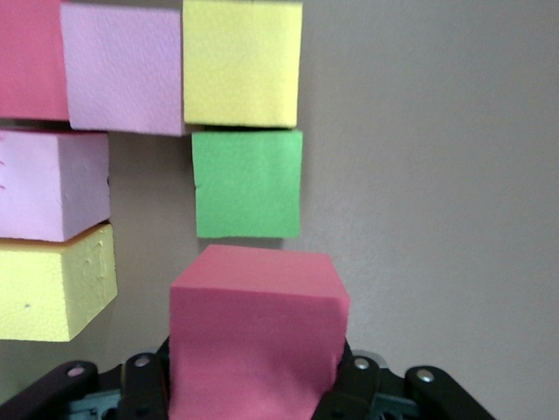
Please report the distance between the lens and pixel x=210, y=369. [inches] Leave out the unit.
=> 4.4
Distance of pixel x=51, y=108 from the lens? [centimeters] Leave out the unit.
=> 17.9
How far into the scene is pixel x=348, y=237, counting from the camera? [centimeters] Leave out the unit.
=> 25.5
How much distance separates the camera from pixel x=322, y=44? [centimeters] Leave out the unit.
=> 22.5
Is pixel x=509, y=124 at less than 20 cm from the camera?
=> No
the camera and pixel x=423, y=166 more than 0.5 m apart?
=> No
